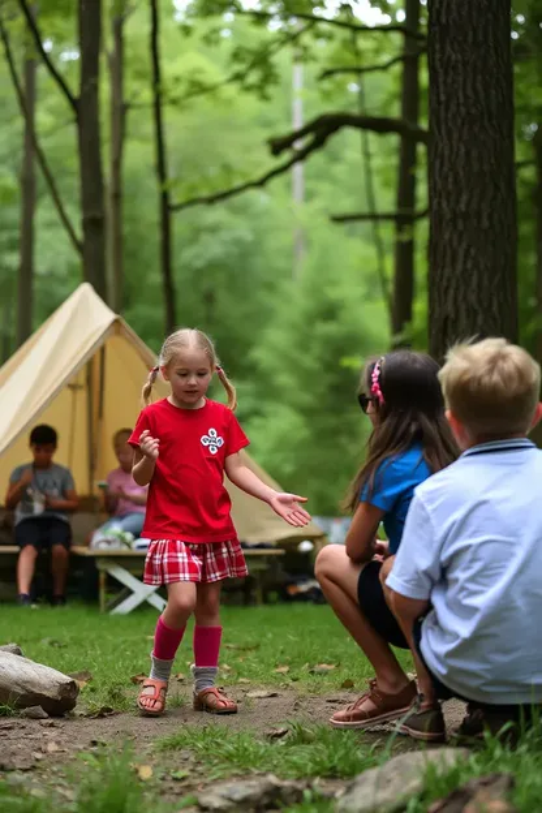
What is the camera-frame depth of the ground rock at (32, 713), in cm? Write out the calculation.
Edge pixels: (19, 713), (46, 712)
Actual size across the view ~ 10.0 cm
Apparent size = sqrt((46 - 19)**2 + (713 - 712)**2) = 27 px
Focal length ~ 1290 px
Distance = focal length * actual size / apparent size = 1290 * 10.0 / 27 = 477.8 cm
